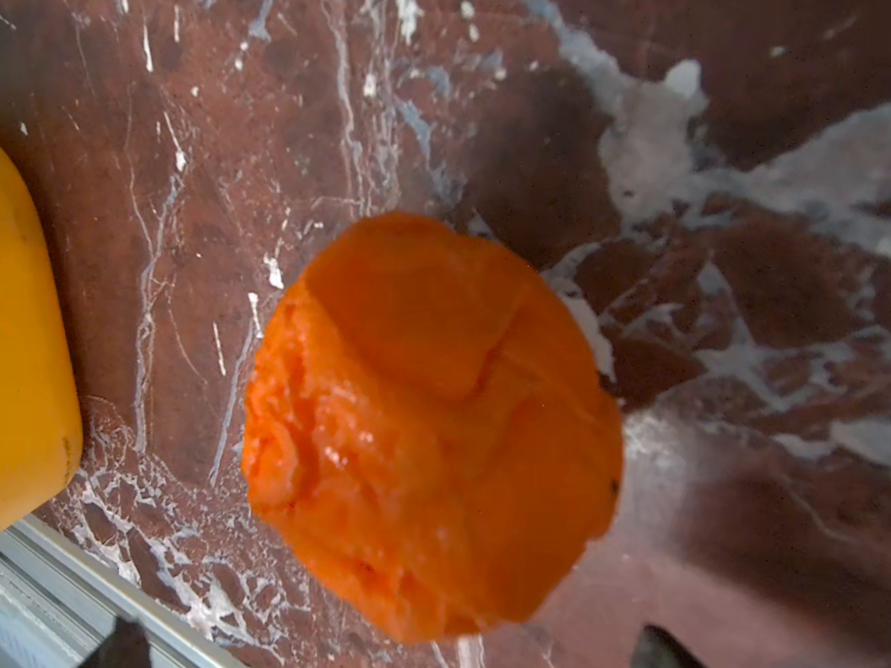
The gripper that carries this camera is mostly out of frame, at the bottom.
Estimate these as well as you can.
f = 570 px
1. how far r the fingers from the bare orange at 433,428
Something like 1.8 inches.
